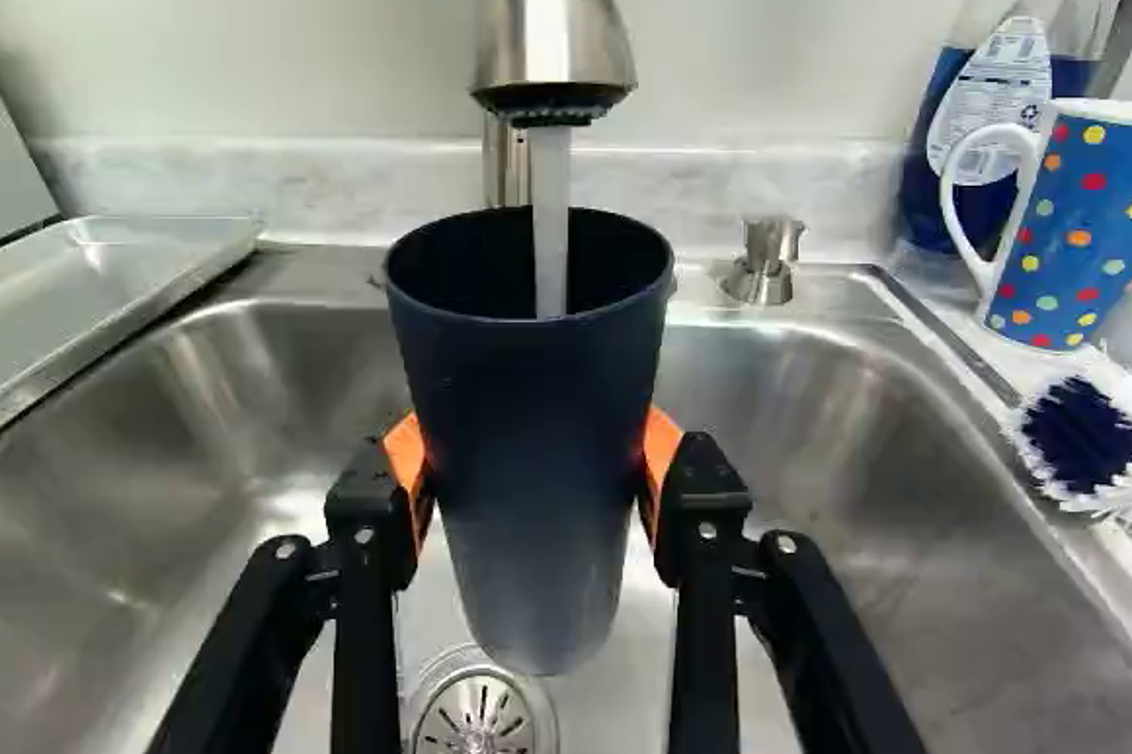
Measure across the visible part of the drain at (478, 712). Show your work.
Real size ~ 10.2 cm
Endpoints: (412, 712), (555, 712)
Size in pixels = 555 - 412 = 143 px
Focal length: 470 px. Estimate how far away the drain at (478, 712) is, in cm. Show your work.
Distance from the camera = focal length * real size / size in pixels = 470 * 10.2 / 143 = 33.5 cm
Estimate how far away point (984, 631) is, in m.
0.213
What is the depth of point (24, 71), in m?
0.458
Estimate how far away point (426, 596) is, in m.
0.383
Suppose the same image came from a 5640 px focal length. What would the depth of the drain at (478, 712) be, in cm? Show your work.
Distance from the camera = focal length * real size / size in pixels = 5640 * 10.2 / 143 = 402.3 cm
